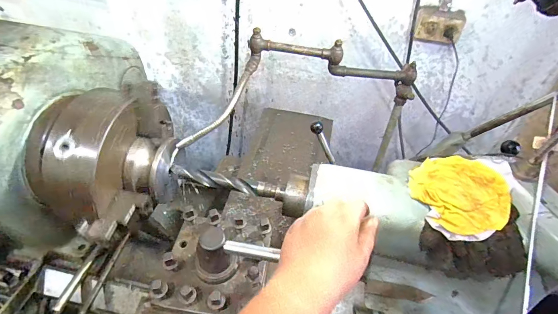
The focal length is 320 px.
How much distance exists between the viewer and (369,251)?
1.130 feet

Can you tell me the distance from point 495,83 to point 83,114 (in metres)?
1.111

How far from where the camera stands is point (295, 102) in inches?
47.36

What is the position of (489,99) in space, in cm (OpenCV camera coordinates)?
(68.6, -18.6, 104.2)

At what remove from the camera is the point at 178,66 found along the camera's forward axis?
3.928 ft

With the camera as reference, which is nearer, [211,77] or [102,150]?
[102,150]

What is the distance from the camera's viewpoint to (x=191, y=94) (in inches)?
50.30

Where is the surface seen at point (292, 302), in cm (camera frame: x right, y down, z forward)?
(1.2, 13.0, 28.6)

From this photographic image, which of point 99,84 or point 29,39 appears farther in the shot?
point 99,84

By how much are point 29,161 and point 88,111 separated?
0.128m

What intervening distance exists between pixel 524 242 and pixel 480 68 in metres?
0.684

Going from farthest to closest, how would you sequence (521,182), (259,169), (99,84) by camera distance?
1. (259,169)
2. (99,84)
3. (521,182)

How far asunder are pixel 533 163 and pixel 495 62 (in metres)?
0.590

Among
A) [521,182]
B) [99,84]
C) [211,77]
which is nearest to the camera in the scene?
[521,182]

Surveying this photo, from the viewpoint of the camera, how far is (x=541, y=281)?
0.496 m

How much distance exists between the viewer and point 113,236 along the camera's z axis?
54.0 cm

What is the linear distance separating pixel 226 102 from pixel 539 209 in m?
1.024

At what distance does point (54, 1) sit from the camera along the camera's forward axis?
1.114 metres

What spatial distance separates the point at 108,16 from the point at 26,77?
677mm

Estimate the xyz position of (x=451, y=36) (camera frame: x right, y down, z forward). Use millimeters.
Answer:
(484, -338, 898)

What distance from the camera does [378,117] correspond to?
116.9 cm

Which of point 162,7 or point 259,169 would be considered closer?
point 259,169

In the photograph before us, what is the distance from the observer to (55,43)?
59.1 cm
